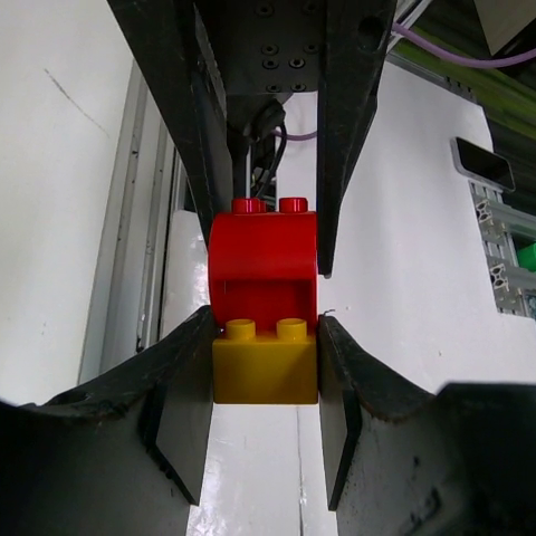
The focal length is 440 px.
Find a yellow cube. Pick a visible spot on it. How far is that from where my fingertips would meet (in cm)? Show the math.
Where the fingertips would meet: pixel (266, 321), depth ≈ 14.9 cm
Yellow cube: pixel (258, 367), depth ≈ 13.0 cm
Forward = object depth − fingertip depth = 13.0 − 14.9 = -1.9 cm
Right of the fingertips ≈ -0.2 cm
Down from the fingertips ≈ 1.2 cm
Straight-line distance = √(forward² + right² + down²) = √((-1.9)² + (-0.2)² + 1.2²) = 2.3 cm
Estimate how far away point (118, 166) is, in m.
0.47
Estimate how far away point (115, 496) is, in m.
0.07
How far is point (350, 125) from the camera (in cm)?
13.1
